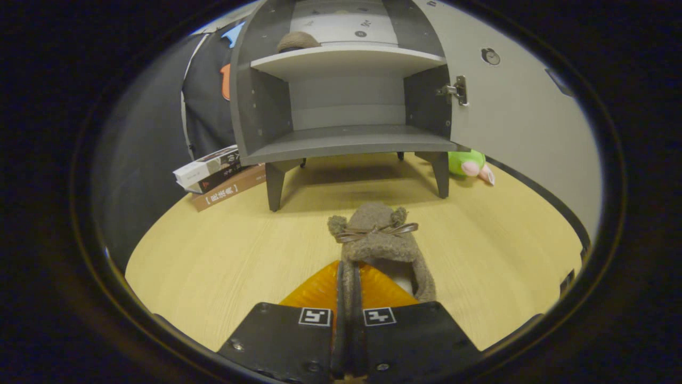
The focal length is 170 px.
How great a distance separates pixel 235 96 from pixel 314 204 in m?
0.258

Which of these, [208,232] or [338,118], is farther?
[338,118]

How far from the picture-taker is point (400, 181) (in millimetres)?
387

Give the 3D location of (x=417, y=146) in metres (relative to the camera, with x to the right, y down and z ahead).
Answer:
(0.101, -0.085, 0.223)

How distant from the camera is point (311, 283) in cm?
10.7

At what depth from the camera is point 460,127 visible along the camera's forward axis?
0.195 meters

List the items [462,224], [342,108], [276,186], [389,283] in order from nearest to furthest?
1. [389,283]
2. [462,224]
3. [276,186]
4. [342,108]

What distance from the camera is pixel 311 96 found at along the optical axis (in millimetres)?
389

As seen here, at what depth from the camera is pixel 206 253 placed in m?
0.213

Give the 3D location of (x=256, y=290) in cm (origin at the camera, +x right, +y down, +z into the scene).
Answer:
(-10.8, 12.6, 16.2)

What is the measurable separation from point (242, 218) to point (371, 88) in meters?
0.482

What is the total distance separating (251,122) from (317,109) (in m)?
0.250

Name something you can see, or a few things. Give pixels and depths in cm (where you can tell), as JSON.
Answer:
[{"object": "shoe cabinet", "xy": [346, 90], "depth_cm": 38.5}, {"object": "green plush toy", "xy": [469, 164], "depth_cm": 30.8}, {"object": "metal hinge", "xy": [457, 89], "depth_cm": 16.3}, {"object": "light wood floor", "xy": [213, 266], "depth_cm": 18.9}, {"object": "fuzzy brown slipper", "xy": [379, 242]}]

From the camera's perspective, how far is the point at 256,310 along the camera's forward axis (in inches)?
2.36

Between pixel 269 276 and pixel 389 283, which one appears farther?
pixel 269 276

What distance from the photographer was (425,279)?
0.418 feet

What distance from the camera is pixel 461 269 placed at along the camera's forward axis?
0.164 m

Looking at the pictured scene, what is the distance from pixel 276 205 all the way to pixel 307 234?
0.333 feet
